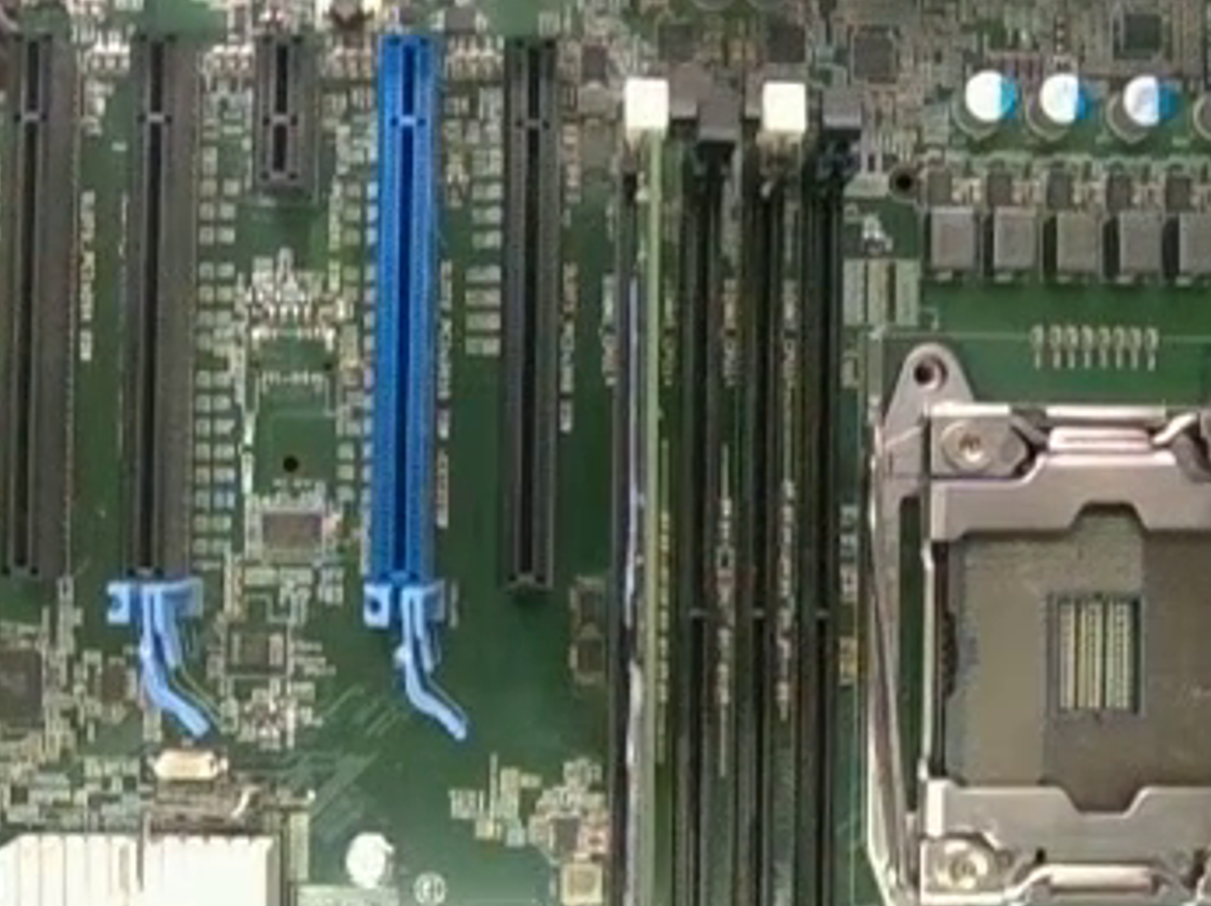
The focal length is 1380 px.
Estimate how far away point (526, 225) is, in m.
0.231
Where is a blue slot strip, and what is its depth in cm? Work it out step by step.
Location: (404, 603)
Edge pixels: (386, 36), (418, 707)
Apparent span = sqrt((418 - 386)**2 + (707 - 36)**2) = 672 px
Physical span ~ 10.9 cm
Distance from the camera = focal length * physical span / apparent span = 1380 * 10.9 / 672 = 22.4 cm
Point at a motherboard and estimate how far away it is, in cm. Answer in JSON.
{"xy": [785, 379], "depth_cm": 23.4}
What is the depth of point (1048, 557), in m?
0.232
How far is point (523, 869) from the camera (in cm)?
23.3
